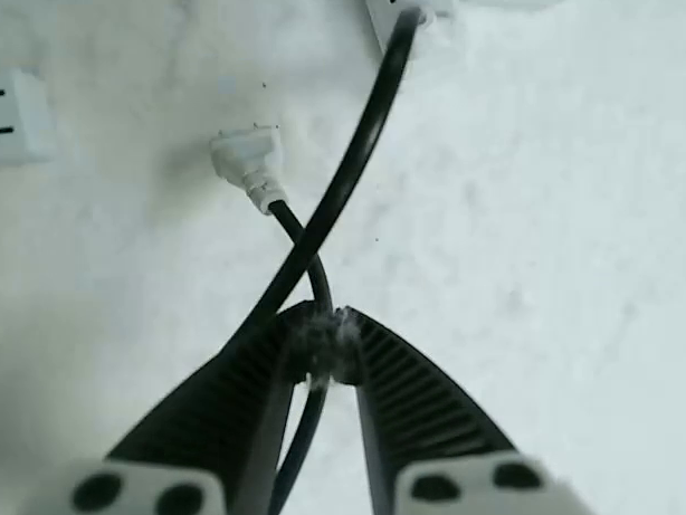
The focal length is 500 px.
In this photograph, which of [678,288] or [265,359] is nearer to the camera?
[265,359]

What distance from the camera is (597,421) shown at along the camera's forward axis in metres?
0.220

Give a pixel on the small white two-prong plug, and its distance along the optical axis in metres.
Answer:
(248, 159), 0.186 metres

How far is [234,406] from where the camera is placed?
96 millimetres

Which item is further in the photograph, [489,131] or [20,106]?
[489,131]

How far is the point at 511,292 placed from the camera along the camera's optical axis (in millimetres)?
207

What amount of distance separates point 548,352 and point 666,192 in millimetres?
82

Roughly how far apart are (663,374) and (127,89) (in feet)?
0.812

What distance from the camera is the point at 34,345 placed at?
0.191 meters

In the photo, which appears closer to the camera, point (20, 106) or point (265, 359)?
point (265, 359)

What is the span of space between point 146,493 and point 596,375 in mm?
200

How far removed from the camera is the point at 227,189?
0.621 feet

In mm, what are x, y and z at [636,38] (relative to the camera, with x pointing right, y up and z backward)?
(115, 86, -195)

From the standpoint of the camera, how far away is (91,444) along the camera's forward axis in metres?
0.199

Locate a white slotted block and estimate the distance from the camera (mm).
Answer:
[8, 114], 161 mm

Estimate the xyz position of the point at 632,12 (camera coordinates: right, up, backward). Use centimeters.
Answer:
(11.2, 9.5, -19.3)

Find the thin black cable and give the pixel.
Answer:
(286, 217)

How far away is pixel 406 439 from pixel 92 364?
15.0 cm

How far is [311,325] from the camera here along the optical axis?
12.6cm

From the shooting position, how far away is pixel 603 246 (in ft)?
0.681
